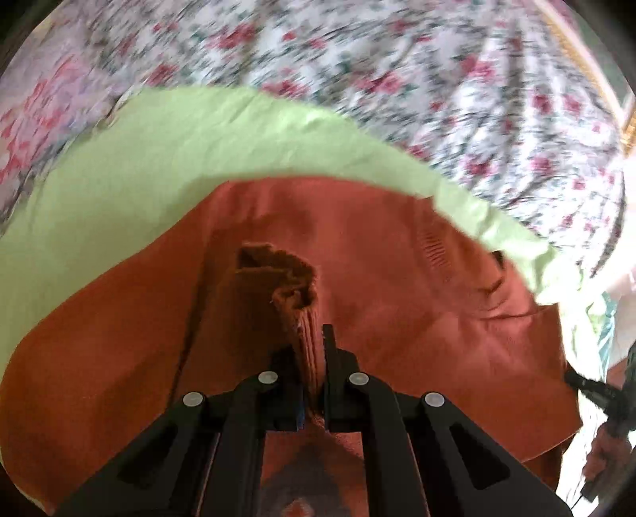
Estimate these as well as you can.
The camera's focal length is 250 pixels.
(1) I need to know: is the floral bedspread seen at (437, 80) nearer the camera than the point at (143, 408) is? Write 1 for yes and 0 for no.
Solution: 0
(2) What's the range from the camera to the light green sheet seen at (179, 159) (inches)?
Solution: 6.9 inches.
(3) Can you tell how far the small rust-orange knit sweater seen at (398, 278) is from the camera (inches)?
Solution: 7.4 inches.
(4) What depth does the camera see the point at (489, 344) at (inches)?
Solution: 7.3 inches.
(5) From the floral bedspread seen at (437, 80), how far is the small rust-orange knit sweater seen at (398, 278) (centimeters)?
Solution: 21.8 centimeters.
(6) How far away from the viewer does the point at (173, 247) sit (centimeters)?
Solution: 13.8 centimeters.
